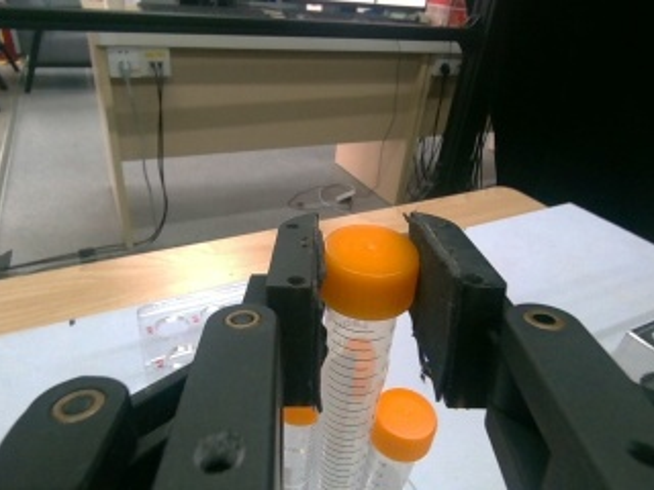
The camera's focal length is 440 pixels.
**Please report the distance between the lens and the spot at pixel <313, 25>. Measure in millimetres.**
About 1219 mm.

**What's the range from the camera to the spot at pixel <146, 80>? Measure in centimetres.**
About 129.5 cm.

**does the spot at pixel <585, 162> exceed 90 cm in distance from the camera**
Yep.

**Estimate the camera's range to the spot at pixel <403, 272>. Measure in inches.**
About 3.8 in.

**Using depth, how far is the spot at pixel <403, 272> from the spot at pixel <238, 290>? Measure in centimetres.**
About 28.8 cm.

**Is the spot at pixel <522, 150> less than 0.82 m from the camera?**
Nope.

